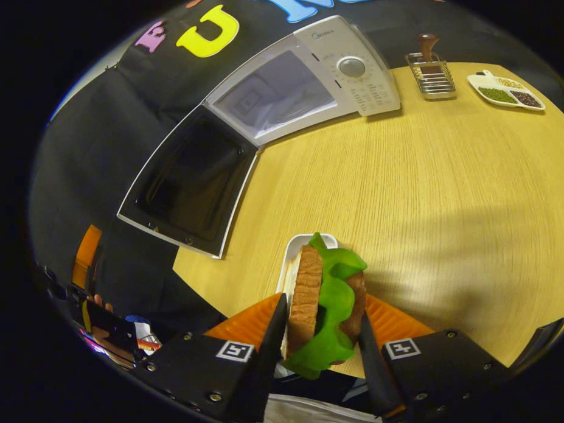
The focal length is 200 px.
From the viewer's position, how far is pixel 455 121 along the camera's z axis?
0.645 ft

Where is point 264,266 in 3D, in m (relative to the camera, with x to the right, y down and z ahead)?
(-0.032, 0.108, 0.325)

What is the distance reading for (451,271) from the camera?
13.9cm

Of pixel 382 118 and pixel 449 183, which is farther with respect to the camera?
pixel 382 118

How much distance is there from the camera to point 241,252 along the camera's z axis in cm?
38.8

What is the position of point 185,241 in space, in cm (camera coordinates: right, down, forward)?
(-19.4, 6.6, 34.9)

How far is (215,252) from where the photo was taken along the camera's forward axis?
398mm

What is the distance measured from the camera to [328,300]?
0.102m

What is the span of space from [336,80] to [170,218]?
0.408 metres

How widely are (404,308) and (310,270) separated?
0.472ft

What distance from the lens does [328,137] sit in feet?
1.251

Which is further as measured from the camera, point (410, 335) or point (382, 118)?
point (382, 118)

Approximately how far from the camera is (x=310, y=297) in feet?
0.343

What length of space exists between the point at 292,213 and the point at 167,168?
27.5 centimetres

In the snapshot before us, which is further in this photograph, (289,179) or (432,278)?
(289,179)

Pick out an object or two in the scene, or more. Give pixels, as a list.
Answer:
- lettuce-layered burger (325, 307)

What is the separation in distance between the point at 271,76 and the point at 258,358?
475 millimetres

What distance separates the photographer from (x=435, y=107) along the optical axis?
9.26 inches
